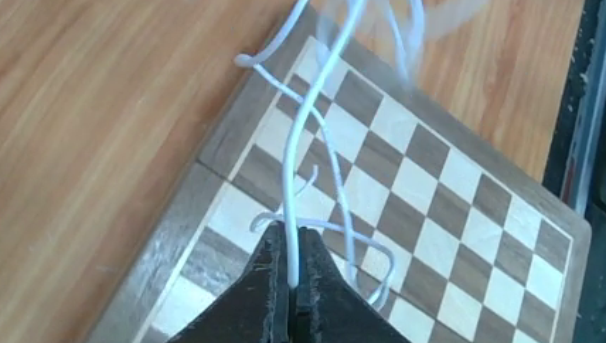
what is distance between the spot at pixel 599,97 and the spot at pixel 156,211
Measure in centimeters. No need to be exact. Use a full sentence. A string stretched from the spot at pixel 599,97 to the spot at pixel 156,211 would measure 44 cm.
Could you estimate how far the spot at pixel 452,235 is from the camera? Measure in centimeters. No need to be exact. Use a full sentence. In camera coordinates, the spot at pixel 452,235 has a depth of 41 cm.
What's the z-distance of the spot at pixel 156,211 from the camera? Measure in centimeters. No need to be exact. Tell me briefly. The depth of the spot at pixel 156,211 is 34 cm.
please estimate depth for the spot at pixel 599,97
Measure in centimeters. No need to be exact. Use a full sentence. From where the picture was taken, the spot at pixel 599,97 is about 57 cm away.
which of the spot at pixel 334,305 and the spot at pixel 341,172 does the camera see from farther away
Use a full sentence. Between the spot at pixel 341,172 and the spot at pixel 334,305, the one that lies farther from the camera is the spot at pixel 341,172.
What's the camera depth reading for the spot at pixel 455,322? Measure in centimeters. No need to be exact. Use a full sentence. By my estimate, the spot at pixel 455,322 is 39 cm from the camera.
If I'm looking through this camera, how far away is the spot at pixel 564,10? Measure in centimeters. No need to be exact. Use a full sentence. From where the picture was taken, the spot at pixel 564,10 is about 59 cm away.
